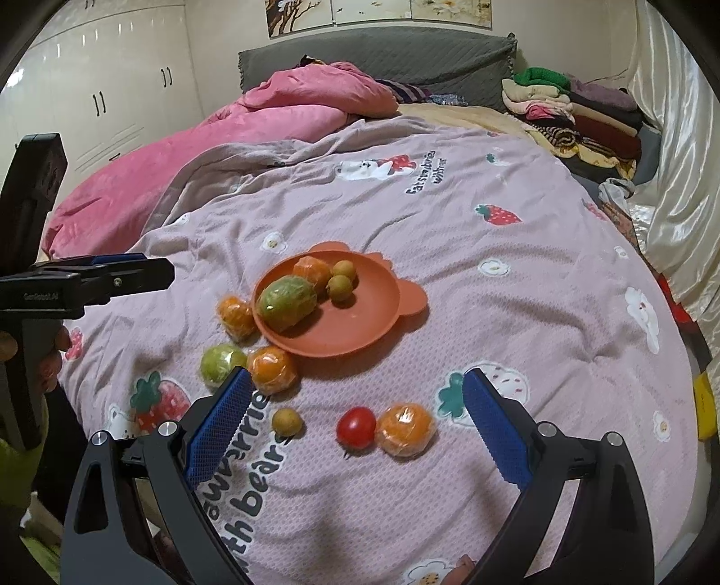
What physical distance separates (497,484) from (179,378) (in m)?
0.283

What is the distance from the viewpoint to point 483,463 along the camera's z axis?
0.147 metres

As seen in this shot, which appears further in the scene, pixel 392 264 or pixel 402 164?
pixel 402 164

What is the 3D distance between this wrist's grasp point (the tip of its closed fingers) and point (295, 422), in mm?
91

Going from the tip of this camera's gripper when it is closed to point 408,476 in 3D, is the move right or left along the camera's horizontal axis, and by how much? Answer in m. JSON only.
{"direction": "right", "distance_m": 0.033}

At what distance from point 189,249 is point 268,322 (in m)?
0.229

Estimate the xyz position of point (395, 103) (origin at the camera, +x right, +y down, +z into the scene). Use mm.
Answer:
(160, -802, 935)

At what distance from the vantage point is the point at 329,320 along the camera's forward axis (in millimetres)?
258

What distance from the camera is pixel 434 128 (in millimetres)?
710

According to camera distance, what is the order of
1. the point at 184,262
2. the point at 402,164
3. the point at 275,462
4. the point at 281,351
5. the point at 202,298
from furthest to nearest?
1. the point at 402,164
2. the point at 184,262
3. the point at 202,298
4. the point at 281,351
5. the point at 275,462

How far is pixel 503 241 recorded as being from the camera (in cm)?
28.3

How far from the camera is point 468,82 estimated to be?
132.2 cm

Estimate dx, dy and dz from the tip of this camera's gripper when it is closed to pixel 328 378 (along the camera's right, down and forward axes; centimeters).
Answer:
(-2.4, 2.9, 8.3)

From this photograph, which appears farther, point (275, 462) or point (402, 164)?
point (402, 164)

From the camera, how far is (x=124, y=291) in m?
0.109

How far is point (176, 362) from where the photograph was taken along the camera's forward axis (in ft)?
0.750

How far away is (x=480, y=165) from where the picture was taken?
501mm

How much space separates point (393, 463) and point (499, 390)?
0.097m

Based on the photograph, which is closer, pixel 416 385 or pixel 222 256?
pixel 416 385

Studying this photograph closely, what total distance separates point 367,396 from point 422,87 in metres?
1.985

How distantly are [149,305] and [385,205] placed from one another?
0.349 metres

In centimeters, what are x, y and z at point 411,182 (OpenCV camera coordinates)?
(9.5, -19.6, 44.3)

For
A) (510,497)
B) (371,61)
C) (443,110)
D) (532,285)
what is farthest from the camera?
(371,61)

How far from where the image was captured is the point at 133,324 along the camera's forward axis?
0.842ft

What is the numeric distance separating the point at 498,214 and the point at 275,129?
0.542 metres

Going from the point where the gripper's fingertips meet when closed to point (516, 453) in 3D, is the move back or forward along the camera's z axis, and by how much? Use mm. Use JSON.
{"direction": "back", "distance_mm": 65}

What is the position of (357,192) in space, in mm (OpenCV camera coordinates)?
(1, -161, 409)
